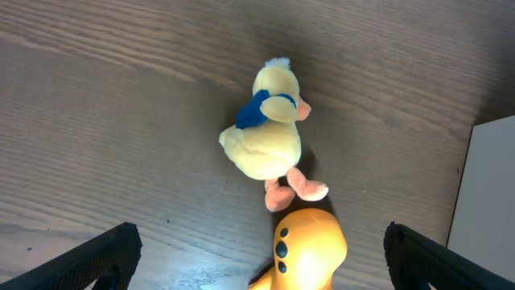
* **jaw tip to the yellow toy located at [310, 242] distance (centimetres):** 14.0
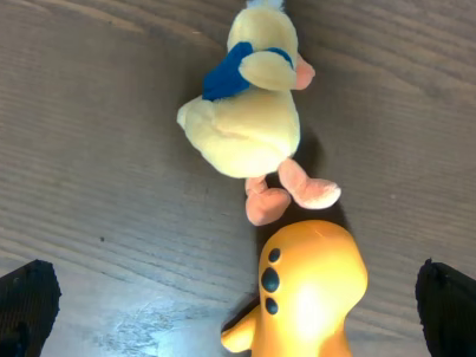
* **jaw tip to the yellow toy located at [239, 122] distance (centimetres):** 13.6
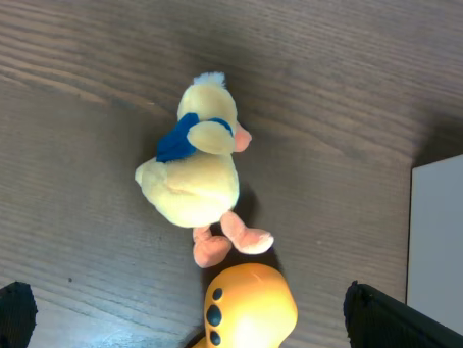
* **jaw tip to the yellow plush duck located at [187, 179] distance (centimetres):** 13.7
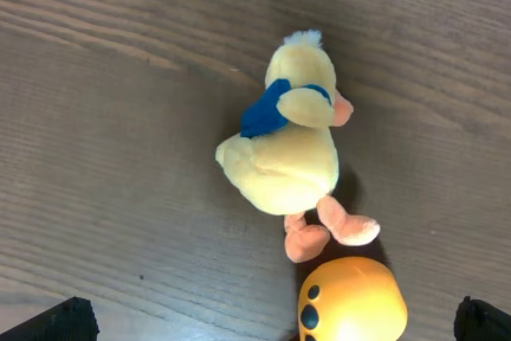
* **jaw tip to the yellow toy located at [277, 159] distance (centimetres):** 13.6
